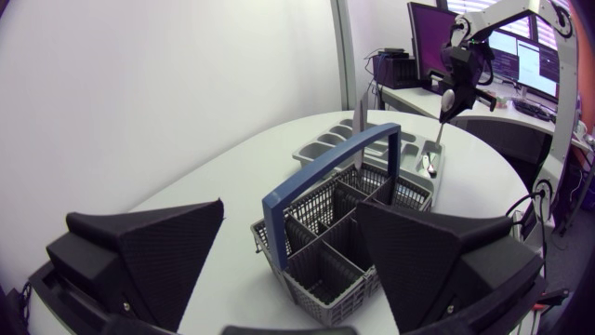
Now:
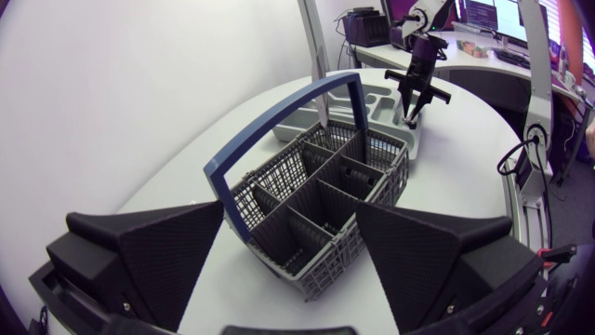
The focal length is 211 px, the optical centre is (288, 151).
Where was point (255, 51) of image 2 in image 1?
[287, 79]
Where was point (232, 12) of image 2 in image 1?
[271, 37]
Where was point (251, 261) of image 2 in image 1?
[271, 287]
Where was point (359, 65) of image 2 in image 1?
[382, 105]
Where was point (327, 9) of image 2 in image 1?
[359, 46]
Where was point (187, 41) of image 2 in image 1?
[225, 58]
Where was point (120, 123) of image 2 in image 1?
[147, 126]
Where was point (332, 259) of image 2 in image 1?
[359, 292]
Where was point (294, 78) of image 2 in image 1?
[322, 111]
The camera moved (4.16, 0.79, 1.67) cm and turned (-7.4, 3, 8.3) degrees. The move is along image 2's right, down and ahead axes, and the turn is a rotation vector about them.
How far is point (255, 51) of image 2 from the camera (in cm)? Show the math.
In image 1: (287, 79)
Lens distortion: too large to triangulate
Estimated depth ≈ 87.3 cm
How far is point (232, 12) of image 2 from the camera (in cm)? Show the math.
In image 1: (271, 37)
Lens distortion: too large to triangulate
Estimated depth ≈ 72.1 cm
